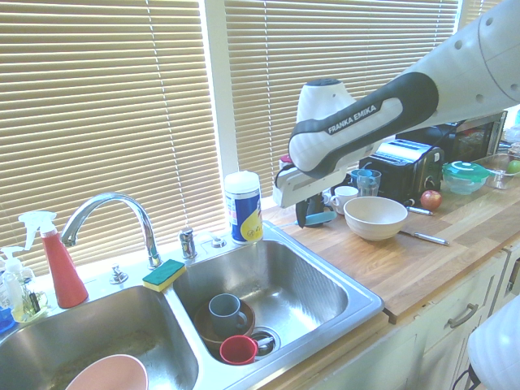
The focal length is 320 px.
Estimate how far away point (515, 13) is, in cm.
32.7
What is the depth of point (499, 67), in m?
0.344
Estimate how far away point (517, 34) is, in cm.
32.4
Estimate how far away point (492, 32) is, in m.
0.342
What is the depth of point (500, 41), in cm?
33.7
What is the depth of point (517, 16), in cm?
32.4
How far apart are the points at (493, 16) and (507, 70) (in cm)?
6.1
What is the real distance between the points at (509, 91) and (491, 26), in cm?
7.2
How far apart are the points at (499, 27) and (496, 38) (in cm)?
1.1
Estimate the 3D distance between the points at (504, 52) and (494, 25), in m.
0.033
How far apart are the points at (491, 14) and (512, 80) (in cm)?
7.6
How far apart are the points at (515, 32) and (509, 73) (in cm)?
4.0
